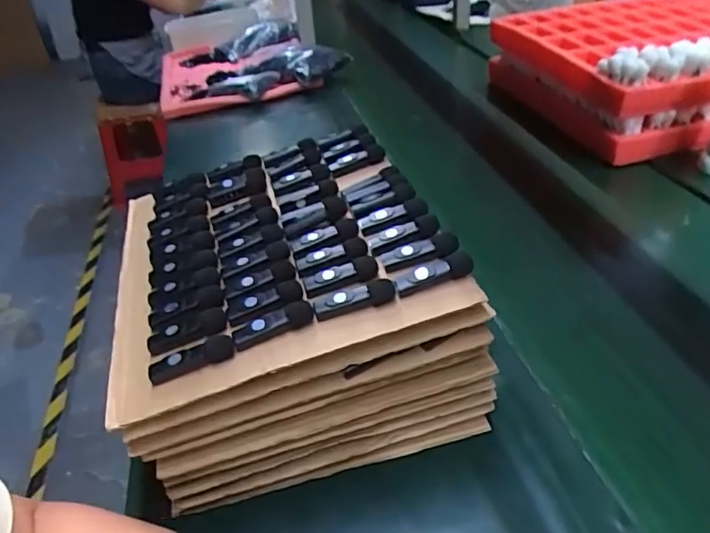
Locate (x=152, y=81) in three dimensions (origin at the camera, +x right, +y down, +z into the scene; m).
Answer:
(-0.764, -0.698, 2.091)

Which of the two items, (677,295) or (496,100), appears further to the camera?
(496,100)

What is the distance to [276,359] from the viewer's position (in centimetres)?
40.8

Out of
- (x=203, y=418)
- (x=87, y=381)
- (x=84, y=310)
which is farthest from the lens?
(x=84, y=310)

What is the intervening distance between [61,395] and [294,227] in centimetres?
132.6

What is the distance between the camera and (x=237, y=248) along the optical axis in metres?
0.52

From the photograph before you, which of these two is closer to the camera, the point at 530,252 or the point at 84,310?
the point at 530,252

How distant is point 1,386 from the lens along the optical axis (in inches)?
64.15

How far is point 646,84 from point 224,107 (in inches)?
34.35

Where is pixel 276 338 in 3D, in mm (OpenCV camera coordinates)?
(-61, 55, 428)

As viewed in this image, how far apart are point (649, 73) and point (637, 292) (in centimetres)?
33.4

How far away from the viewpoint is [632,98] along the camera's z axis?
82.3 cm

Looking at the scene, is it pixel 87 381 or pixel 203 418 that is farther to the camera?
pixel 87 381

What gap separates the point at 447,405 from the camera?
493 millimetres

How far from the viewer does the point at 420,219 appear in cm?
49.0

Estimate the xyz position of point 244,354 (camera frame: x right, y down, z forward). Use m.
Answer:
(-0.084, 0.067, 0.422)

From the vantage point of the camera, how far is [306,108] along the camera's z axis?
3.924ft

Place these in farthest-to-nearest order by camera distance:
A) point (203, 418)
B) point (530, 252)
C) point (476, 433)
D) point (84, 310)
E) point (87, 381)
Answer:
point (84, 310) > point (87, 381) > point (530, 252) > point (476, 433) > point (203, 418)

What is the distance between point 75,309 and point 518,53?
1.58 meters

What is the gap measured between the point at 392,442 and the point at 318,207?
0.23 m

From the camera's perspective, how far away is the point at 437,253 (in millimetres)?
463

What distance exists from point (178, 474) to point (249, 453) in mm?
59

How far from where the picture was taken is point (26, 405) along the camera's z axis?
5.117ft
